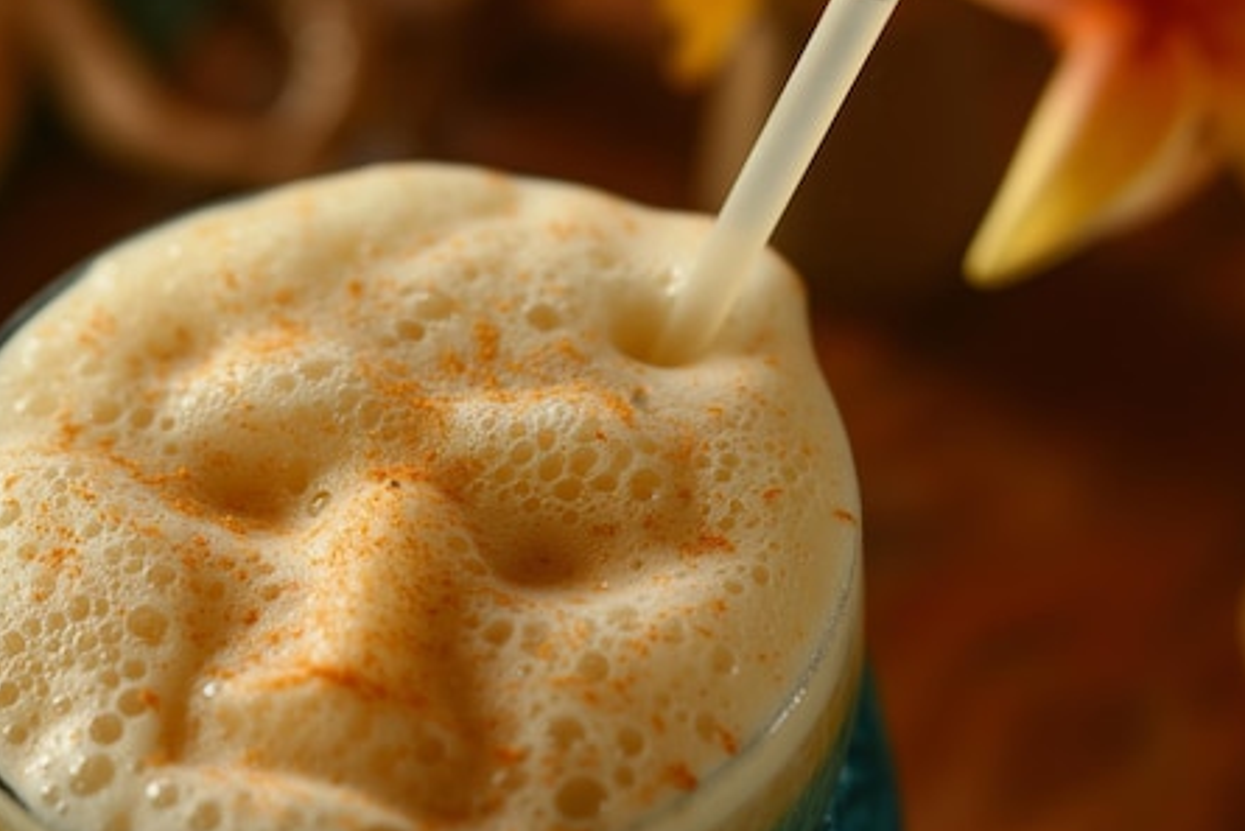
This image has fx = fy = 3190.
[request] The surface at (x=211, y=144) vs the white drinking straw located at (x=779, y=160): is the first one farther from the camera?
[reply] Yep
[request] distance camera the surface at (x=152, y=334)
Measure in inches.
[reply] It's roughly 11.2 in from the lens.
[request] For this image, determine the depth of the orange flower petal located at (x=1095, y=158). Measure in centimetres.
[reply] About 35.4 cm.
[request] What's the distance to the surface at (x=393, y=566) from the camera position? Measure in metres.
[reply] Looks like 0.258 m.
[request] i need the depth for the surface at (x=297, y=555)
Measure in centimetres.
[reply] Looks like 26.5 cm.
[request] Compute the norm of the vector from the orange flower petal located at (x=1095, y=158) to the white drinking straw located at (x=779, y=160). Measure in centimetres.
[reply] It comes to 9.2 cm.
